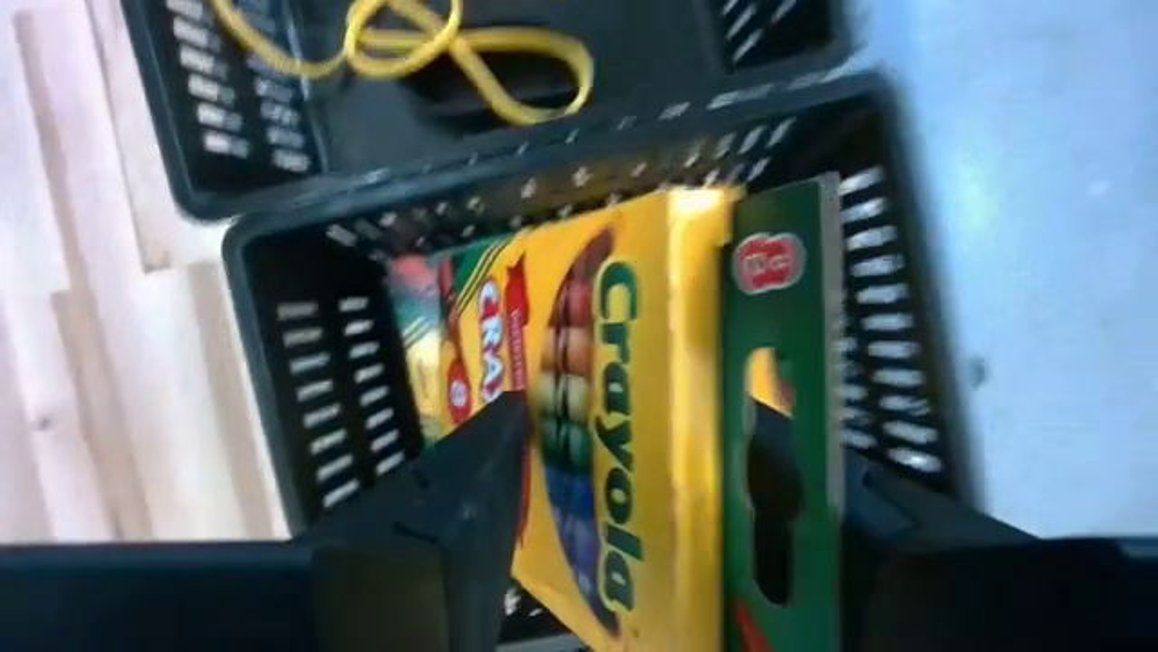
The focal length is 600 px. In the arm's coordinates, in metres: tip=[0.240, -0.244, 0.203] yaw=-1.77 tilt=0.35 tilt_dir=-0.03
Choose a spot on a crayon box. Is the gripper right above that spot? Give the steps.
Crayon box: at (632, 399)
Going straight down, the gripper lands at: (634, 425)
Gap right in the picture ≈ -0.001 m
Gap up in the picture ≈ 0.008 m
Picture right, in the arm's axes = (cos(yaw), sin(yaw)) = (cos(-1.77), sin(-1.77)) = (-0.198, -0.980)
Picture up, in the arm's axes = (-sin(yaw), cos(yaw)) = (0.980, -0.198)
Move = gap right · picture right + gap up · picture up = -0.001 · (-0.198, -0.980) + 0.008 · (0.980, -0.198) = (0.008, -0.001) m
Goal = tip + move = (0.240, -0.244) + (0.008, -0.001) = (0.248, -0.245) m
Distance to move = √(0.008² + (-0.001)²) = 0.008 m
Lined up (within 0.02 m)? 0.008 < 0.02, so yes
